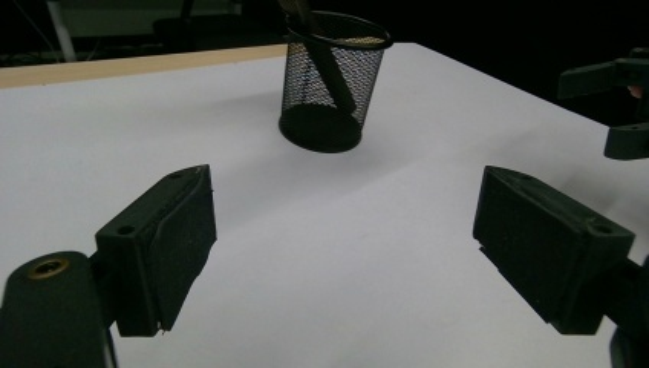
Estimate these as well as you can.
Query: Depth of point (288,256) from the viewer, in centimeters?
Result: 20.7 cm.
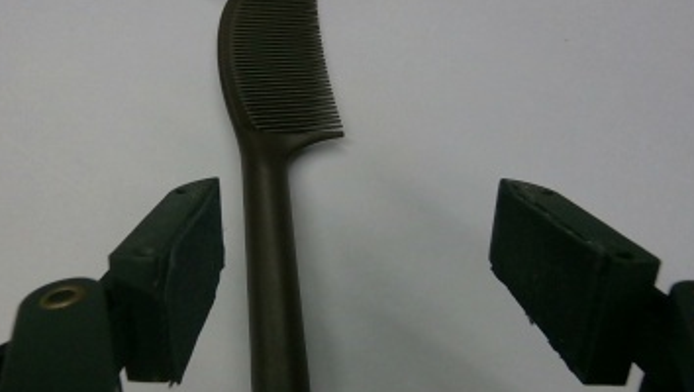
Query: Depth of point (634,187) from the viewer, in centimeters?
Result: 19.3 cm.
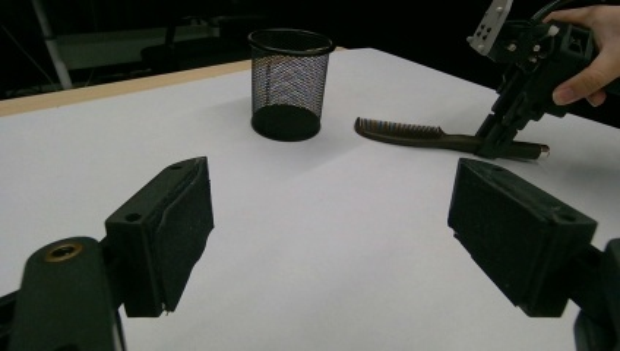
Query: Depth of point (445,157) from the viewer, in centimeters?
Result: 36.2 cm.
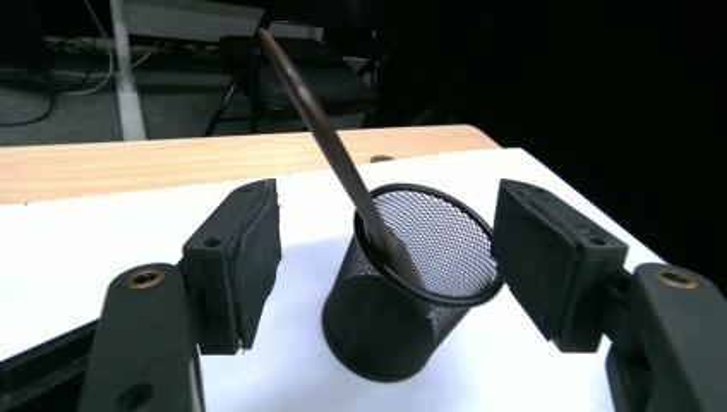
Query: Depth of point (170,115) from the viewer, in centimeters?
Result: 142.6 cm.
